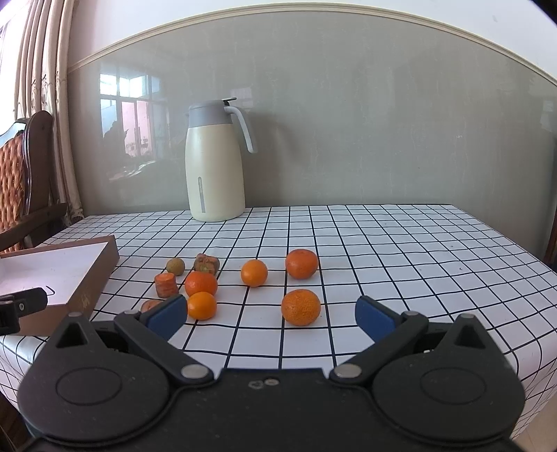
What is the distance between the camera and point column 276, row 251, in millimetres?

Depth: 426 mm.

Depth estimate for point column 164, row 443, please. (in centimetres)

Depth: 3.3 cm.

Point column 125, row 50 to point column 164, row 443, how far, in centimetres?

Looks like 91.6 cm.

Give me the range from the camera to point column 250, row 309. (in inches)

That's 11.3 in.

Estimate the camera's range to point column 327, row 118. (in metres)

I'd say 0.604 m.

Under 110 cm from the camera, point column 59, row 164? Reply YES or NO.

YES.

